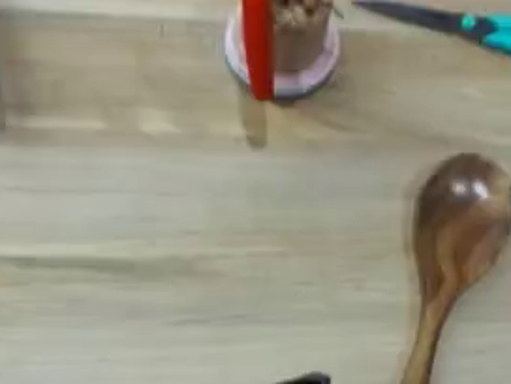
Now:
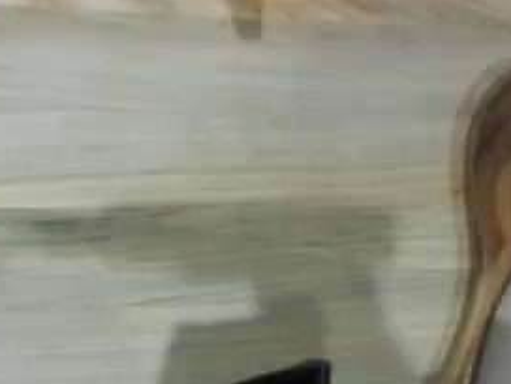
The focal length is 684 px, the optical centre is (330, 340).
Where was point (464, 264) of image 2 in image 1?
[416, 299]
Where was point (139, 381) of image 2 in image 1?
[176, 379]
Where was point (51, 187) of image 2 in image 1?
[117, 243]
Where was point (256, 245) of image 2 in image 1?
[261, 284]
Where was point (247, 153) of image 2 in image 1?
[255, 222]
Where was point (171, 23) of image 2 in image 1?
[204, 139]
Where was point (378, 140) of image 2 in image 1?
[349, 213]
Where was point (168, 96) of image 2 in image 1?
[200, 185]
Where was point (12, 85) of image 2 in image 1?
[94, 178]
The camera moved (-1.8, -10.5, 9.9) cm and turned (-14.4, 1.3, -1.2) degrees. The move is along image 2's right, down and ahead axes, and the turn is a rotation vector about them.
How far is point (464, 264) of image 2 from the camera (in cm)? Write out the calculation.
Same point in image 1: (416, 299)
Lens distortion: small
Corrected for the turn = (416, 299) rotated by (14.4, -1.3, 1.2) degrees = (407, 122)
Parallax in y = 122 − 264 = -142 px
Pixels from centre = 122 − 340 = -218 px
Depth = (focal length × move down − pixels from centre × move ahead) ÷ parallax = (684 × (-10.5) − (-218) × 9.9) ÷ (-142) = (-7182 − (-2158.2)) ÷ (-142) = -5023.8 ÷ (-142) = 35.4 cm
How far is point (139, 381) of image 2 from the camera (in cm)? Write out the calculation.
Same point in image 1: (176, 379)
Lens distortion: small
Corrected for the turn = (176, 379) rotated by (14.4, -1.3, 1.2) degrees = (158, 202)
Parallax in y = 202 − 381 = -179 px
Pixels from centre = 202 − 340 = -138 px
Depth = (focal length × move down − pixels from centre × move ahead) ÷ parallax = (684 × (-10.5) − (-138) × 9.9) ÷ (-179) = (-7182 − (-1366.2)) ÷ (-179) = -5815.8 ÷ (-179) = 32.5 cm
